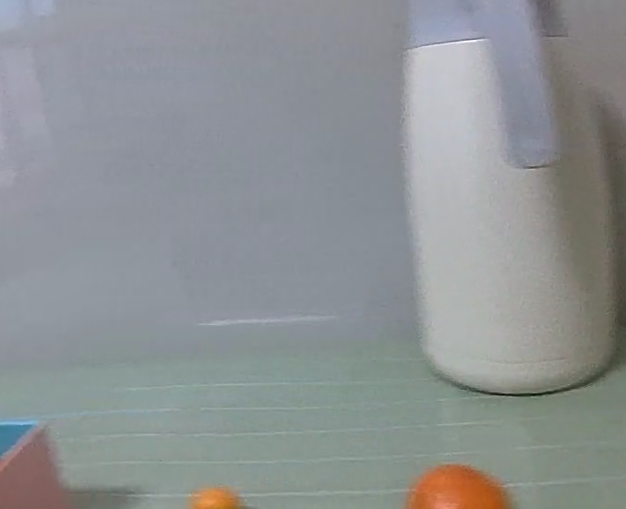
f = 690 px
1. Pixel 377,104 and the tiny orange at 214,507: which of them is farther from the lens?
Pixel 377,104.
2. What's the range from the camera to pixel 305,51 (centimetres)?
About 51.6 centimetres.
3. Give the depth of pixel 87,193 relative to the camera. I need it in centimetres.
About 57.2 centimetres.
4. So how far away from us is the white jug at 512,195 in this picture (centimetres)?
About 37.5 centimetres.
5. how far away is pixel 99,102 from the camera in this shot
I need it in centimetres.
About 55.3 centimetres.
